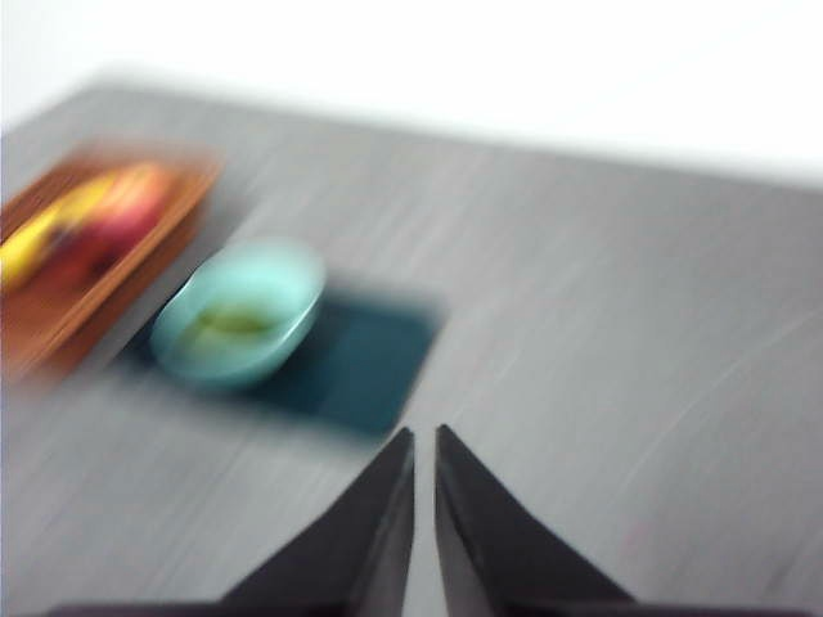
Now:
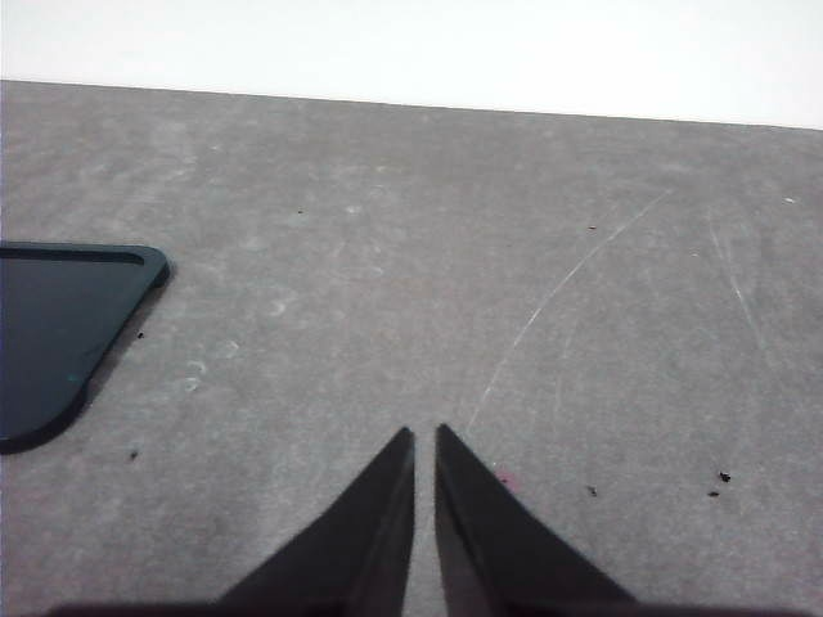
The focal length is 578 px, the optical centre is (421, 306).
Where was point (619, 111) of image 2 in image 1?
out of view
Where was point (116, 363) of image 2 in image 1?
[408, 399]
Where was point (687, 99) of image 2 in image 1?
out of view
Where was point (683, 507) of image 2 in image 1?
[747, 582]
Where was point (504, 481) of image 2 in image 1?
[633, 536]
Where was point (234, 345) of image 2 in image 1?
[474, 398]
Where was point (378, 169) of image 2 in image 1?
[584, 240]
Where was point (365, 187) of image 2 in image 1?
[572, 260]
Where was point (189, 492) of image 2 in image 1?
hidden
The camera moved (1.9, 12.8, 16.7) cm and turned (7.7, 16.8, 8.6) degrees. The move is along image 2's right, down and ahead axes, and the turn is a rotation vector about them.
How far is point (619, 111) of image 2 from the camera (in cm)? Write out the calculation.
In image 1: out of view, so can't triangulate
Depth by eye ≈ 67.1 cm
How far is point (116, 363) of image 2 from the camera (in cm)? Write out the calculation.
In image 1: (408, 399)
Lens distortion: small
With the camera's turn undone = (408, 399) rotated by (-7.7, -16.8, -8.6) degrees = (251, 502)
Shift in y = 502 - 363 = 139 px
Pixels from centre = 502 - 306 = 196 px
Depth = (focal length × move down - pixels from centre × move ahead) / shift = (578 × 12.8 - 196 × 16.7) / 139 = (7398.4 - 3273.2) / 139 = 4125.2 / 139 = 29.7 cm
